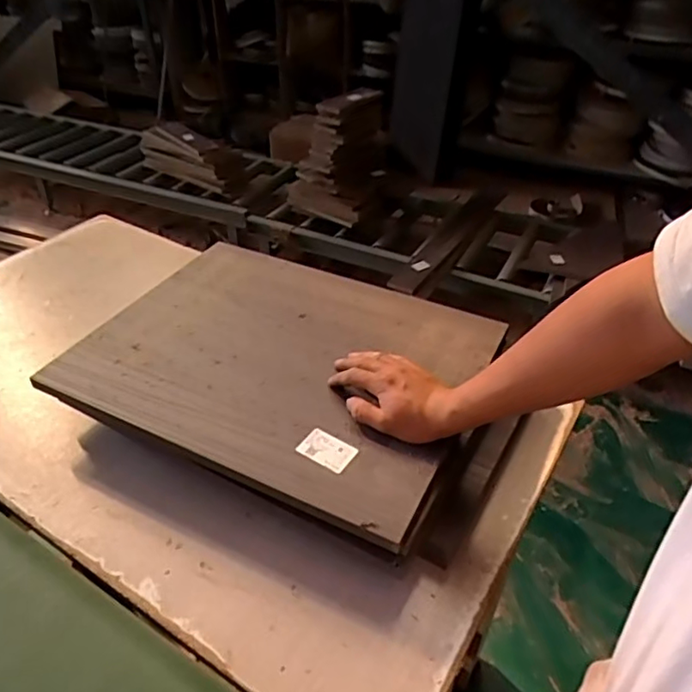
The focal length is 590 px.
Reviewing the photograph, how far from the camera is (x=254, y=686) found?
1.805 feet

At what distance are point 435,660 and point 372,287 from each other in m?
0.51

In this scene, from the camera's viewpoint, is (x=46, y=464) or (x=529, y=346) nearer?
(x=529, y=346)

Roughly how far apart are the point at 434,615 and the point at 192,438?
322 mm

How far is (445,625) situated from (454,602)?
29mm

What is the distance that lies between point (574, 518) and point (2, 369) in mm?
1425

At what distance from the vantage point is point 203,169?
2.64 meters

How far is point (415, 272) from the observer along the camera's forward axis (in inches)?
81.56

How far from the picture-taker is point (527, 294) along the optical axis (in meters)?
2.08

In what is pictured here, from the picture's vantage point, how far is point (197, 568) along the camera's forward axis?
2.099ft

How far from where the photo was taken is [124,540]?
661 mm

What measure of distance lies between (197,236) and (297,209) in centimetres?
66.3

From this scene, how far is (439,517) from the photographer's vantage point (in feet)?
2.14

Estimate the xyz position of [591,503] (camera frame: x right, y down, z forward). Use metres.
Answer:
(0.686, 0.441, 1.652)

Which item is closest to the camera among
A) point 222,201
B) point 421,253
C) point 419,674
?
point 419,674

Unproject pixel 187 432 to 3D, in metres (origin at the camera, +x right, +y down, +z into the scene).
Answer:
(-0.181, 0.099, 0.675)

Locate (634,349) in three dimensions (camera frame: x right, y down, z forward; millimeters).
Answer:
(234, 3, 479)

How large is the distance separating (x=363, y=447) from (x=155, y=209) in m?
2.40

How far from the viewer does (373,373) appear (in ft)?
2.27

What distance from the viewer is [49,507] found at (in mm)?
698

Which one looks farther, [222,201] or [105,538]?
[222,201]

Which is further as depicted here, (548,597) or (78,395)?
(548,597)

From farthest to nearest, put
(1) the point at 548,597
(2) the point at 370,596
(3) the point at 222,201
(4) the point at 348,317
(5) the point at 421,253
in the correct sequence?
1. (3) the point at 222,201
2. (5) the point at 421,253
3. (1) the point at 548,597
4. (4) the point at 348,317
5. (2) the point at 370,596
